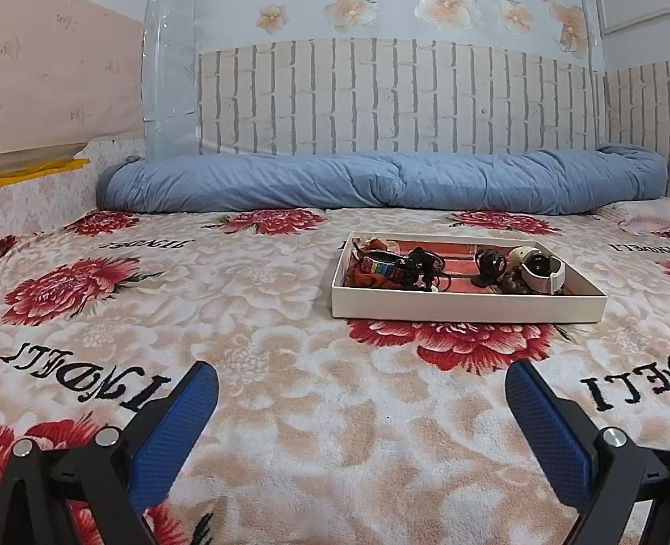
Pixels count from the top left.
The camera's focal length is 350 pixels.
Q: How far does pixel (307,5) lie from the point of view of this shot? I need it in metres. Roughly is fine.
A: About 1.12 metres
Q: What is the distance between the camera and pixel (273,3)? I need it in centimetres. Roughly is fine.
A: About 112 centimetres
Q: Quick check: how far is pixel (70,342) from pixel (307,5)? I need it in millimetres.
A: About 1430 millimetres
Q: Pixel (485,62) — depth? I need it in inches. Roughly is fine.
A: About 45 inches
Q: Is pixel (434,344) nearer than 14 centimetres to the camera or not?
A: No
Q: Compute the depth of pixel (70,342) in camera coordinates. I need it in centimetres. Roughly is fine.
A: About 30 centimetres
